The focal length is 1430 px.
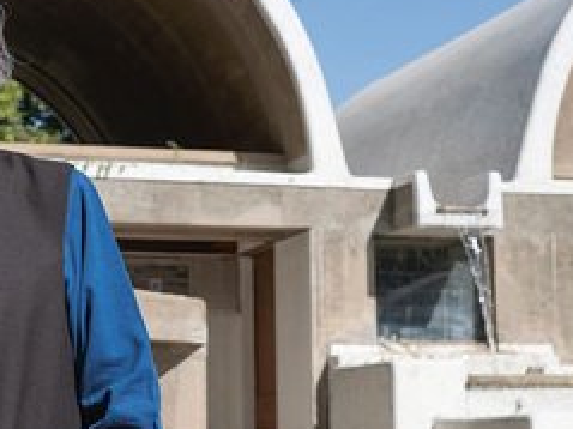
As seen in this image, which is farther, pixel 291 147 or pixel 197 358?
pixel 291 147

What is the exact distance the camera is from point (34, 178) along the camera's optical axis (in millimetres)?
2330

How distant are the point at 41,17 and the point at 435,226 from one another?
277 inches

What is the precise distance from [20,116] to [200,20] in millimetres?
14134

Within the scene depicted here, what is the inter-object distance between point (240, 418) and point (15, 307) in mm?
13846

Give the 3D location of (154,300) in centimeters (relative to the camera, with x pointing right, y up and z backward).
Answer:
(-54, -35, -579)

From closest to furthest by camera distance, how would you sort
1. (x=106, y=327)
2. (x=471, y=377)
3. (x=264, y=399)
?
(x=106, y=327) < (x=471, y=377) < (x=264, y=399)

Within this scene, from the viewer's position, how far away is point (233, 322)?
16.0 metres

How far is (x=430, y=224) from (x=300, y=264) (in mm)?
1391

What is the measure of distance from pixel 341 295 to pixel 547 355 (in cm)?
210

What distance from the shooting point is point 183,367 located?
6.04 m

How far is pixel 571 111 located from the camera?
1564 centimetres

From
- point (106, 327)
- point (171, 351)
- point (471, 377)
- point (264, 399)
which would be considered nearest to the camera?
point (106, 327)

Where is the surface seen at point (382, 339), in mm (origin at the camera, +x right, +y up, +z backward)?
(943, -1232, -14147)

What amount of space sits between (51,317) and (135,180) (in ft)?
36.3

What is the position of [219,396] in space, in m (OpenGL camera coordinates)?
(-0.76, -2.05, -15.99)

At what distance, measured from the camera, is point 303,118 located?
14.1m

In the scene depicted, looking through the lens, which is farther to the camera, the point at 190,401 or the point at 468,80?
the point at 468,80

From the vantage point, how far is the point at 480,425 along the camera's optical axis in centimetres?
1139

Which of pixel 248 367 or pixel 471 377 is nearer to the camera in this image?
pixel 471 377

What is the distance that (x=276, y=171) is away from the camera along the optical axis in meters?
14.7

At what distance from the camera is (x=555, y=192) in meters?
14.5

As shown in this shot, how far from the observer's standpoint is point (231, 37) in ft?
49.7
